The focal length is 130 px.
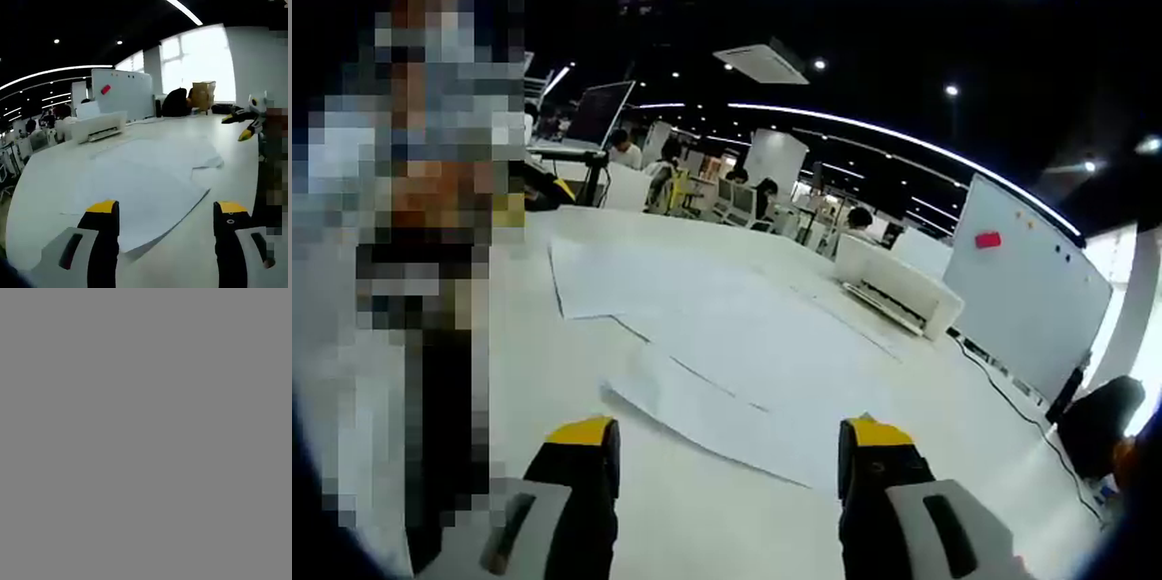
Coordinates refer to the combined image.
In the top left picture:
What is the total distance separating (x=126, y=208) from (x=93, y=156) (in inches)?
14.10

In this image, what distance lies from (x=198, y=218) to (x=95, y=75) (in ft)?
4.303

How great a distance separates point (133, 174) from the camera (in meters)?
0.335

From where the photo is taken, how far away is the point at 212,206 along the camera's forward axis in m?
0.177

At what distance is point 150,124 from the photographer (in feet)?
3.612

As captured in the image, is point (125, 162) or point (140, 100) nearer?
point (125, 162)

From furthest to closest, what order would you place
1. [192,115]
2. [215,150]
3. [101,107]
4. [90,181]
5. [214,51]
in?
[214,51] → [192,115] → [101,107] → [215,150] → [90,181]

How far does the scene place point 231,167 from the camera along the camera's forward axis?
27.5 cm

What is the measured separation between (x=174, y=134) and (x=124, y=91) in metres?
0.923

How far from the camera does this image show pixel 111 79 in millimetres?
1183

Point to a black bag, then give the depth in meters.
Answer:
(174, 102), 1.491 meters

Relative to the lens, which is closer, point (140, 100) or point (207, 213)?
point (207, 213)

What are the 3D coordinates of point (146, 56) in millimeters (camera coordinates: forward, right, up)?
(2981, -16, 2487)

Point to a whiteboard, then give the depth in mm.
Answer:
(122, 90), 1309 mm

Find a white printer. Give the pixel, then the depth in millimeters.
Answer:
(99, 127), 843 millimeters

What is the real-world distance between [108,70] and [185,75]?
199.1cm

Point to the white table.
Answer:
(38, 180)

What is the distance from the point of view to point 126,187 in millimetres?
281

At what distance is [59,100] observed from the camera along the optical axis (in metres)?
4.832

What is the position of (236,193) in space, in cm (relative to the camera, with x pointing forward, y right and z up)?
(18.6, 17.8, -9.9)

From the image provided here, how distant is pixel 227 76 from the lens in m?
1.796

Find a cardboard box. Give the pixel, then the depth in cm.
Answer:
(203,95), 149.1 cm
